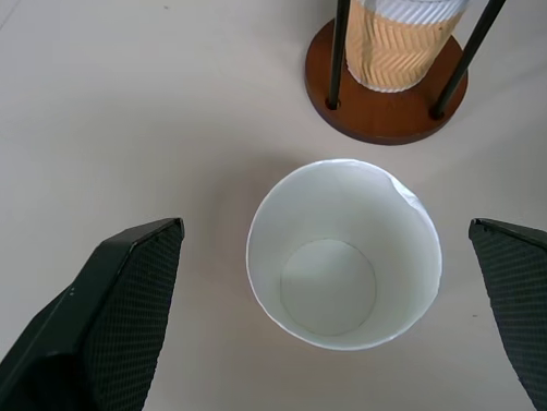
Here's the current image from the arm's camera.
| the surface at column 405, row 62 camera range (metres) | 0.239 |
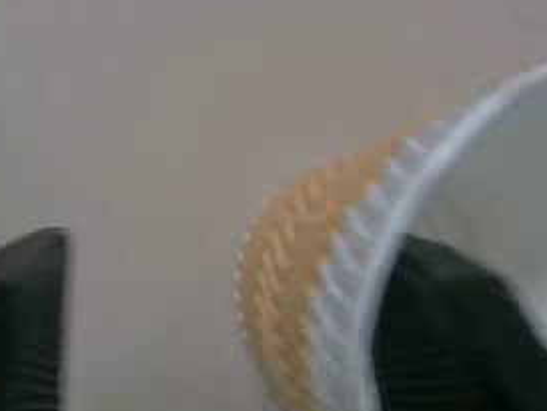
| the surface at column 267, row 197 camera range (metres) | 0.179 |
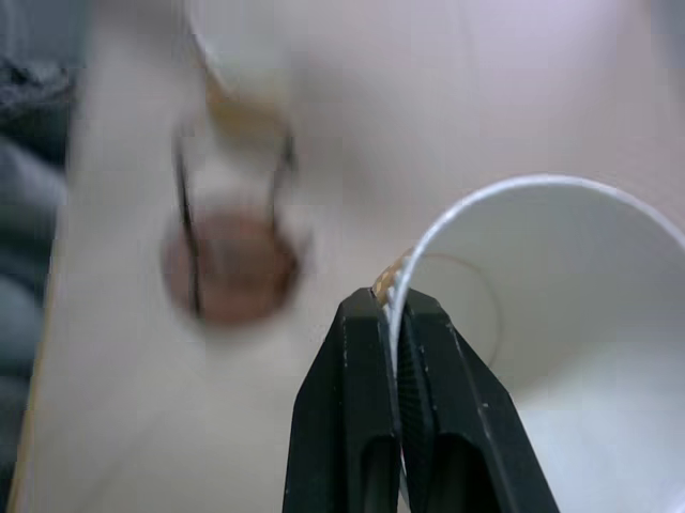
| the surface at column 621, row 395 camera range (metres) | 0.115 |
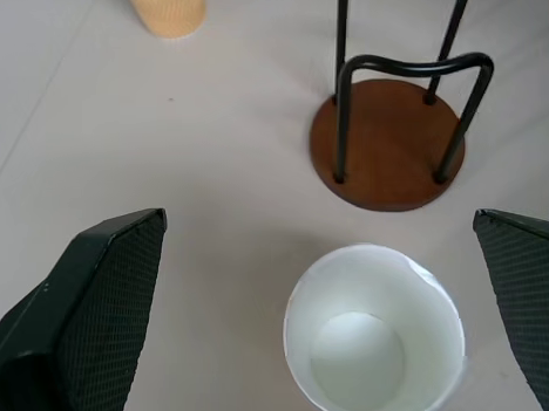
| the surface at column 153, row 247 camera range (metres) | 0.098 |
